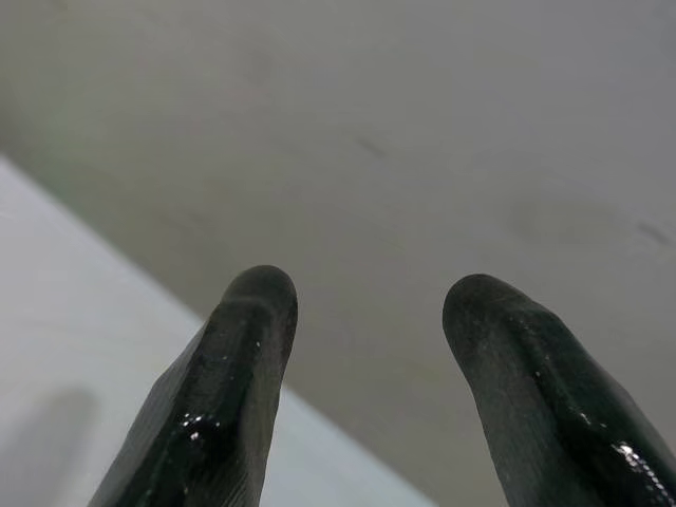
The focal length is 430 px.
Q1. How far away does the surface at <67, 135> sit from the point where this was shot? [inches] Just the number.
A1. 35.5

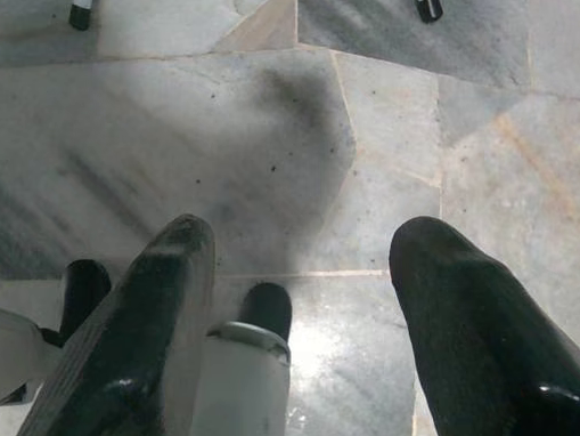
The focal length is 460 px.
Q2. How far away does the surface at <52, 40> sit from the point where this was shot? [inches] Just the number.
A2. 26.3

